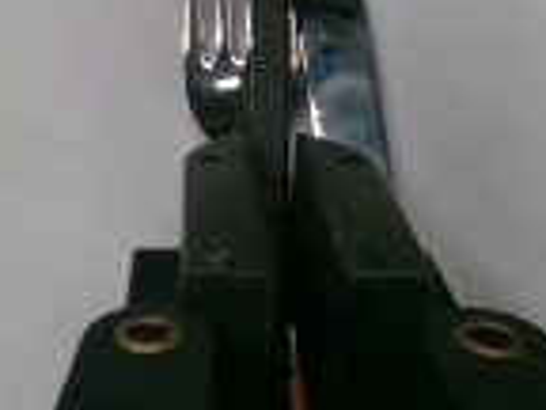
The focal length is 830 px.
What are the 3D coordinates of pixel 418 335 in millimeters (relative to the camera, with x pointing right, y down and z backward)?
(12, 11, -72)

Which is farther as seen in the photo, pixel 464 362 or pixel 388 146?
pixel 388 146

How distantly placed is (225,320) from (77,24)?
0.403 ft

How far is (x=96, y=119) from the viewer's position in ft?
0.551

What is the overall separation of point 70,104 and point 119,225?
1.21 inches

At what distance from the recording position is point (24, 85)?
0.564 feet

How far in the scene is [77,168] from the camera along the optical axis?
0.536ft

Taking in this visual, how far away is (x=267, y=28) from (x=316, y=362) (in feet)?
0.150

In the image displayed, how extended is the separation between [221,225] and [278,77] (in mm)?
28

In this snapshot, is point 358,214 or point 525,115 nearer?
point 358,214

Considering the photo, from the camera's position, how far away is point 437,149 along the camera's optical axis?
16.1 cm

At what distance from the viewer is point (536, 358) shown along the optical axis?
2.69 inches

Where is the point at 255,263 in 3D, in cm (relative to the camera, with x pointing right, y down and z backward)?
(-0.2, 0.5, -7.4)

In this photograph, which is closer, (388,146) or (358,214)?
(358,214)

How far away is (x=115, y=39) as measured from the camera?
0.176 m

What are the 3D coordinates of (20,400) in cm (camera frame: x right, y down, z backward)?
(-4.5, 3.5, -14.5)

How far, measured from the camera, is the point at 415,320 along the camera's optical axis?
72mm

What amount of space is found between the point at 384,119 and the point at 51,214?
0.222 feet

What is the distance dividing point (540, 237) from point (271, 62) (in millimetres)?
74

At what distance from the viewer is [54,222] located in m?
0.159

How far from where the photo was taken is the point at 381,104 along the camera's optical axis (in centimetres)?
16.2
